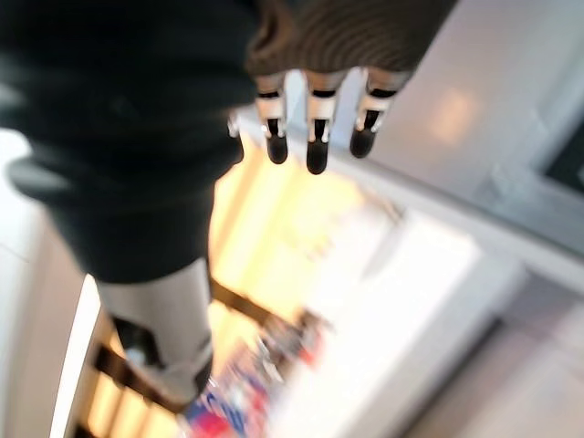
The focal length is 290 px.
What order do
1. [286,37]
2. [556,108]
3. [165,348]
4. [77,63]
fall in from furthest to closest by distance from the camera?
[556,108] > [165,348] > [286,37] > [77,63]

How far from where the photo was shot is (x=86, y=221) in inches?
2.32

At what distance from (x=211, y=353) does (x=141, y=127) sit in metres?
0.09

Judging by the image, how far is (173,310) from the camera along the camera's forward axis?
7.8 cm

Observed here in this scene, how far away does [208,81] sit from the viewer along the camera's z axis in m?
0.05

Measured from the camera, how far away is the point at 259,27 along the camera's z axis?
5.8 cm

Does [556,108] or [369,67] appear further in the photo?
[556,108]

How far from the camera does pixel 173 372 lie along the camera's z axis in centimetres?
10.1

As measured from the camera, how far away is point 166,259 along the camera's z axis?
6.9 centimetres

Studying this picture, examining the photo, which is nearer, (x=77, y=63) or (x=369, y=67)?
(x=77, y=63)

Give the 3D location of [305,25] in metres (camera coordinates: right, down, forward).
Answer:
(0.006, -0.045, 0.062)

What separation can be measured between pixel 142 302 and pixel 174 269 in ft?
0.04

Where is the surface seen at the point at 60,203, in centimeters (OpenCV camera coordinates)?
(-4.3, -0.6, 5.7)

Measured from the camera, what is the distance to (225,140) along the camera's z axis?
63mm

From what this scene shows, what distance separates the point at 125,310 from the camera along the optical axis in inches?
2.95

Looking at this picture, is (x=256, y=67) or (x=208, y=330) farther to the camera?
(x=208, y=330)

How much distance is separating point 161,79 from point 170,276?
1.74 inches

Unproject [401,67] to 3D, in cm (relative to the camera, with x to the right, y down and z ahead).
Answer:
(3.5, -4.8, 8.4)

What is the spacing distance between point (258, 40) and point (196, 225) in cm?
4.4

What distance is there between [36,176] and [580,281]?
0.36 metres

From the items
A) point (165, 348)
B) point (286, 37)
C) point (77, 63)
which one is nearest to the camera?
point (77, 63)

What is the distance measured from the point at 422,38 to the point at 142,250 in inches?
3.36

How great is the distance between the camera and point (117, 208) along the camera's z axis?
0.187 feet
